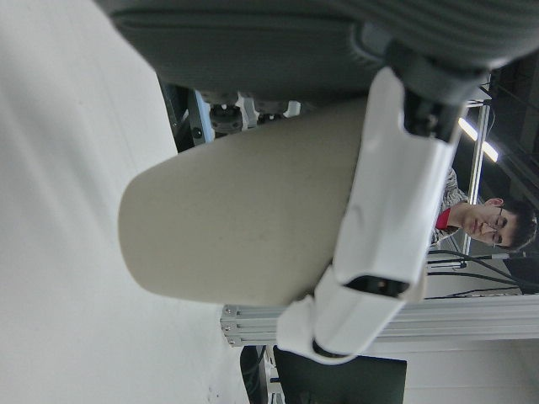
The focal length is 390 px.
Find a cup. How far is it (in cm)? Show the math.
Location: (237, 226)
Edges: (232, 135), (281, 305)
Apparent span = √((281 - 232)² + (305 - 135)²) = 177 px
True span ≈ 5.7 cm
Distance = focal length × true span / apparent span = 390 × 5.7 / 177 = 12.6 cm
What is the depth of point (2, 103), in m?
0.23
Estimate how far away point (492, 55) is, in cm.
6.9
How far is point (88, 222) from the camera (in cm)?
30.8
